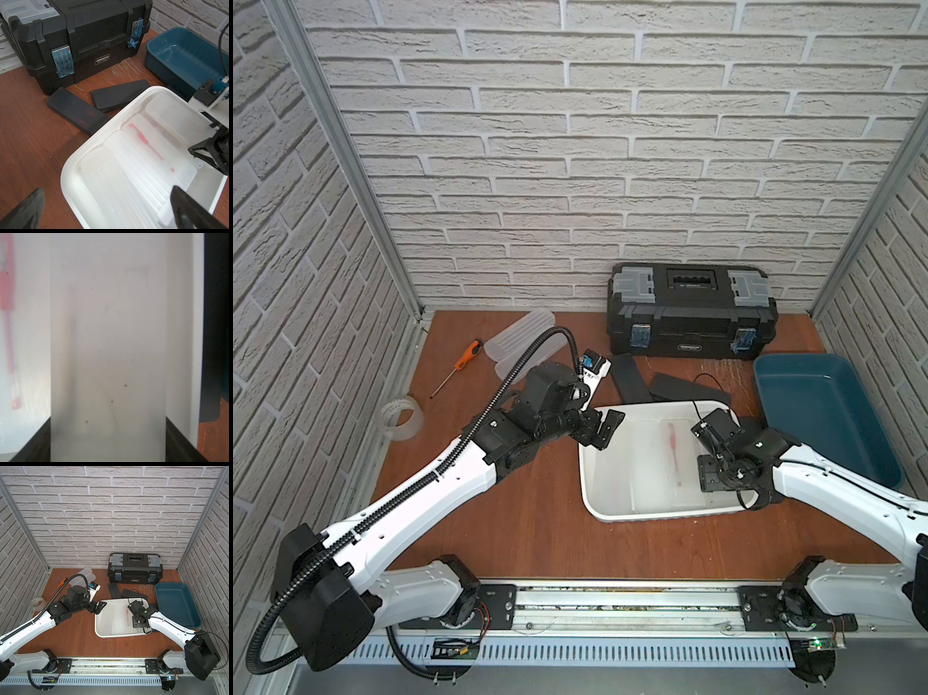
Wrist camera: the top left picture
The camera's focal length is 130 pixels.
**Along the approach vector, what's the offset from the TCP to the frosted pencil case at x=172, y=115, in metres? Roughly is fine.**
0.26 metres in the pointing direction.

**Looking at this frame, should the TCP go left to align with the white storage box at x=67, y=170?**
Yes.

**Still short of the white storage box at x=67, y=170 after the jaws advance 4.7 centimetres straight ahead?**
Yes.

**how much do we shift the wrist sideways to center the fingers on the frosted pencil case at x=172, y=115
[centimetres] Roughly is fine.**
Roughly 17 centimetres right.

